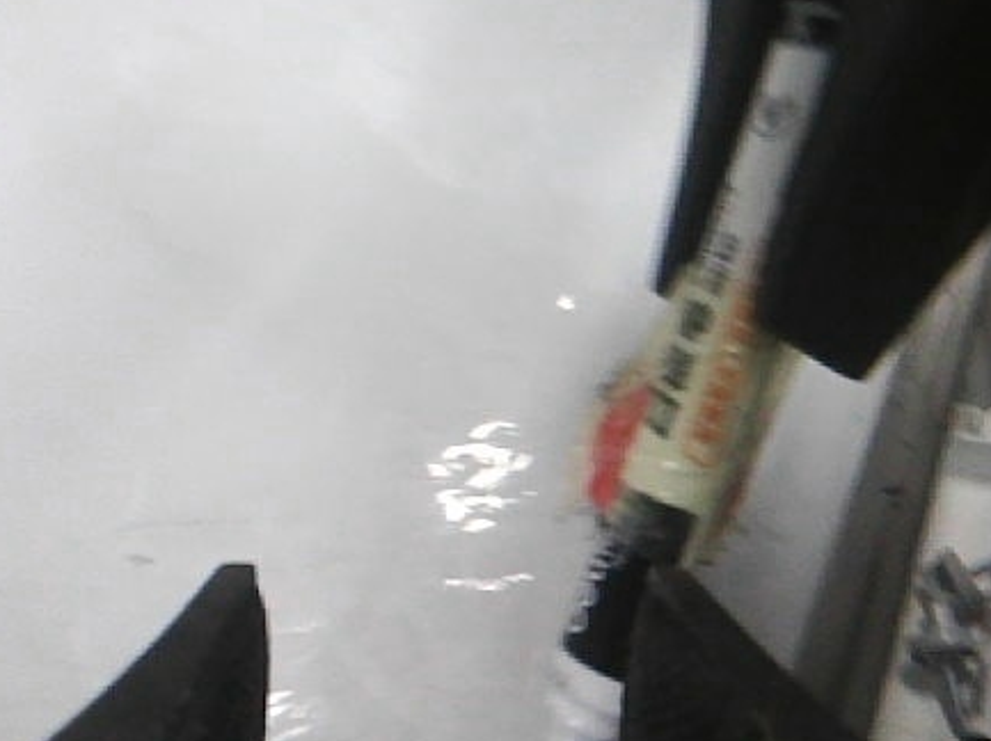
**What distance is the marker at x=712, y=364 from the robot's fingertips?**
0.062 metres

